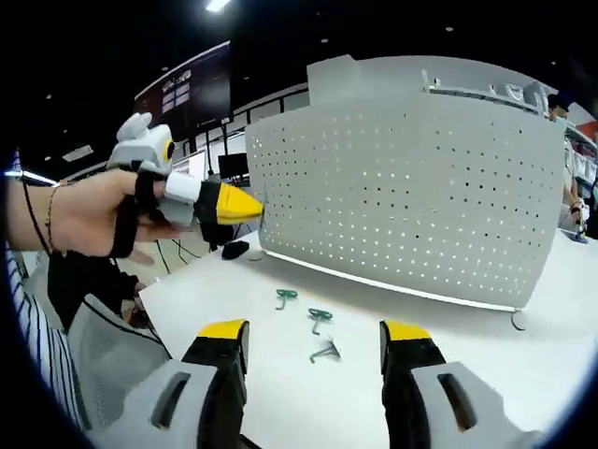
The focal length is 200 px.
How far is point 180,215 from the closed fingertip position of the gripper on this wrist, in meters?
0.147

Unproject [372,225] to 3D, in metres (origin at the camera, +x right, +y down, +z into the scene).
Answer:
(0.116, -0.007, 0.358)

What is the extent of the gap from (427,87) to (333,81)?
150.0 cm

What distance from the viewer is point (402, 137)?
0.269 m

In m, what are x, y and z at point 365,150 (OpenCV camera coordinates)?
(0.096, -0.138, 0.314)

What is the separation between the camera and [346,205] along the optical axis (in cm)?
37.5

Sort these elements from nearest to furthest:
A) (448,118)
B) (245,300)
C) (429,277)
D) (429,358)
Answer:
(429,358) < (448,118) < (429,277) < (245,300)

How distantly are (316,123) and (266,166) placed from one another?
0.172 metres

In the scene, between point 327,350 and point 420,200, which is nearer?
point 327,350

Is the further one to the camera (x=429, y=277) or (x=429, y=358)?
(x=429, y=277)

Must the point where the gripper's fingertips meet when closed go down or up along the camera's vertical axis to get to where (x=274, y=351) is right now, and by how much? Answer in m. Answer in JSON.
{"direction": "down", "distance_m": 0.134}

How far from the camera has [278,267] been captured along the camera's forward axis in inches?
19.68

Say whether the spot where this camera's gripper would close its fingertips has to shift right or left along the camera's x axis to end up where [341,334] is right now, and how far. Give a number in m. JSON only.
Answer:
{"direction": "right", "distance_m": 0.040}

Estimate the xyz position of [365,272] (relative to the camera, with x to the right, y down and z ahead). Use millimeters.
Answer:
(118, 91, 402)

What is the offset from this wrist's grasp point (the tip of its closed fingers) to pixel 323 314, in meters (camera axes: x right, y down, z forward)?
(0.012, 0.091, 0.191)

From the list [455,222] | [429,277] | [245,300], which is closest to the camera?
[455,222]

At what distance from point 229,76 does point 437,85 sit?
212.0cm

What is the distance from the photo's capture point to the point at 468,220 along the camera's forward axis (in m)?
0.248

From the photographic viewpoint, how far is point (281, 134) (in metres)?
0.401

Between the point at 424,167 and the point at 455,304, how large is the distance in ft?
0.886

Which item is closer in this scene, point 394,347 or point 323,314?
point 394,347

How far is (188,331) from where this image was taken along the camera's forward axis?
289 millimetres

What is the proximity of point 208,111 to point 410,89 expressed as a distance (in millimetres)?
2689

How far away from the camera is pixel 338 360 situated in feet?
0.790

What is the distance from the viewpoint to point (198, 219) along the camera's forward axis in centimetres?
17.0

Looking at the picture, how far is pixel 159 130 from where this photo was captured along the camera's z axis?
0.145m

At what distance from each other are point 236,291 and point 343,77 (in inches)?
122.42
